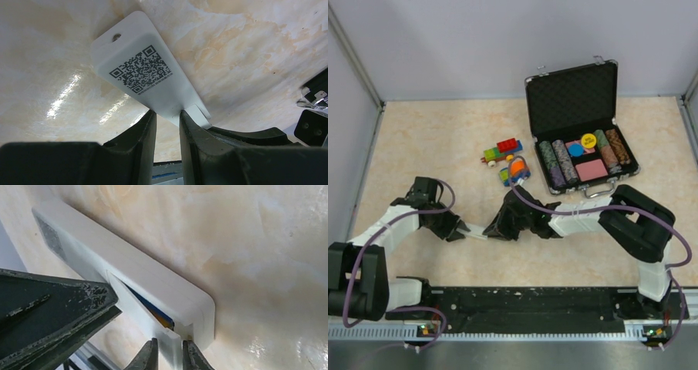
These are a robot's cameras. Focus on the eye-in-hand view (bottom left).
Is the gap between the fingertips and the remote at (x=119, y=275) smaller than 2 cm?
A. Yes
B. No

B.

In which direction and by how much should the end effector translate sideways to align with the batteries at (x=156, y=315) (centimeters)?

left: 0.7 cm

The batteries at (x=156, y=315) — how far ahead of the fingertips along the approach axis (centimeters)?

1.0 cm

